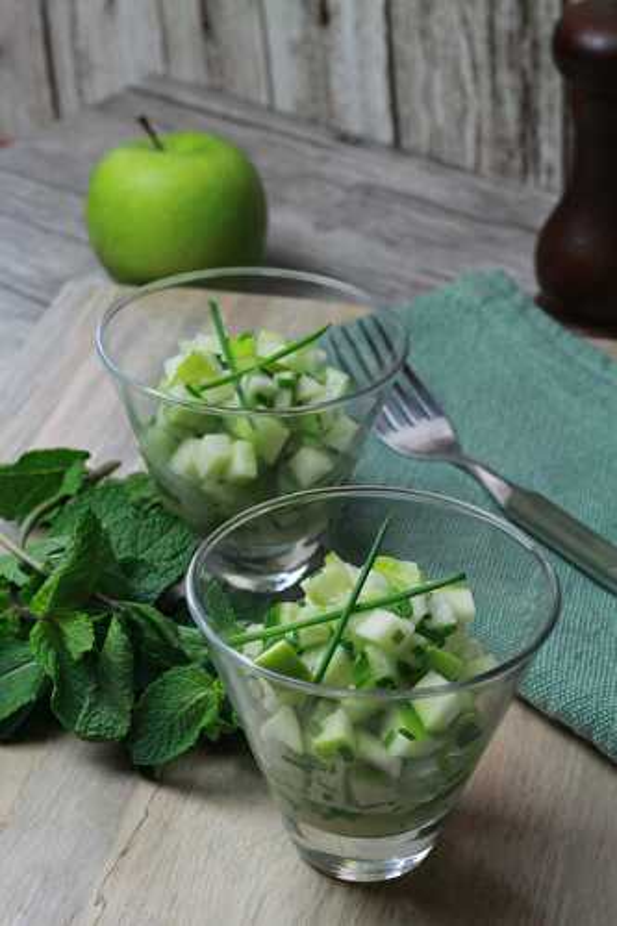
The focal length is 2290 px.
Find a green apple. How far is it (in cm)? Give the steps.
Pixel: (175, 208)
Edge pixels: (88, 215), (264, 199)
Size in pixels = sqrt((264 - 88)**2 + (215 - 199)**2) = 177 px
Physical size ~ 6.9 cm
Distance = focal length * physical size / size in pixels = 2290 * 6.9 / 177 = 89.3 cm
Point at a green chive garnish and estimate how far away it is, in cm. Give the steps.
Pixel: (339, 612)
Edge pixels: (228, 643), (464, 576)
Size in pixels = sqrt((464 - 228)**2 + (643 - 576)**2) = 245 px
Physical size ~ 5.9 cm
Distance = focal length * physical size / size in pixels = 2290 * 5.9 / 245 = 55.1 cm
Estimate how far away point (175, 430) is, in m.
0.662
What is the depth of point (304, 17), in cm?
106.5
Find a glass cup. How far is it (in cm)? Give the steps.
Pixel: (291, 712)
Edge pixels: (351, 878), (391, 489)
Size in pixels = sqrt((391 - 351)**2 + (878 - 489)**2) = 391 px
Physical size ~ 9.8 cm
Distance = focal length * physical size / size in pixels = 2290 * 9.8 / 391 = 57.4 cm
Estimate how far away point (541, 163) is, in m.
1.017
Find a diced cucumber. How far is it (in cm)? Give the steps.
Pixel: (438, 704)
Edge pixels: (432, 671), (443, 730)
Size in pixels = sqrt((443 - 432)**2 + (730 - 671)**2) = 60 px
Physical size ~ 1.4 cm
Distance = focal length * physical size / size in pixels = 2290 * 1.4 / 60 = 53.4 cm
